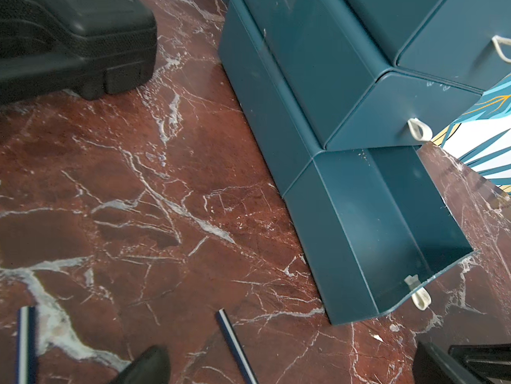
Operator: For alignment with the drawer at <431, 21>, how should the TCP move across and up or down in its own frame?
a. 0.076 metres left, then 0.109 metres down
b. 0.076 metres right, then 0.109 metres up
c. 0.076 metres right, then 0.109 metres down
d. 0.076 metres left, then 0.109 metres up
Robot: b
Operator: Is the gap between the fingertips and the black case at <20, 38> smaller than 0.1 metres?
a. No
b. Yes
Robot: a
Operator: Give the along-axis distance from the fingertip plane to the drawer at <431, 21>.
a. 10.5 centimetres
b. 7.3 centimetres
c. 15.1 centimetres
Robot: a
